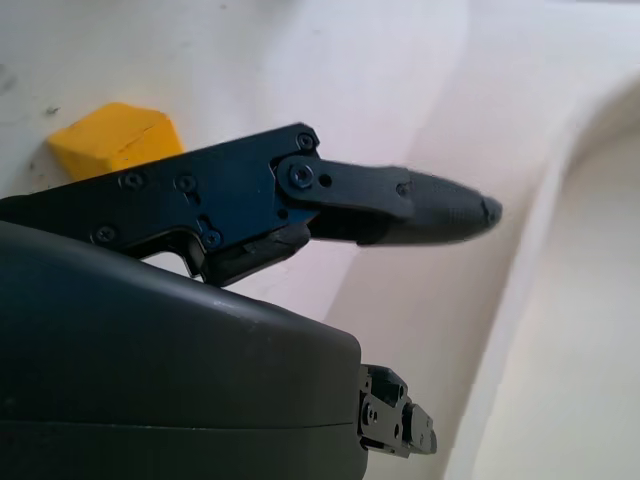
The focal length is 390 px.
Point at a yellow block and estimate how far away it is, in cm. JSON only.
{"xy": [118, 137], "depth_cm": 20.5}
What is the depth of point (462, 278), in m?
0.766
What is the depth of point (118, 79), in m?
0.226
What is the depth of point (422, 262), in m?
0.796
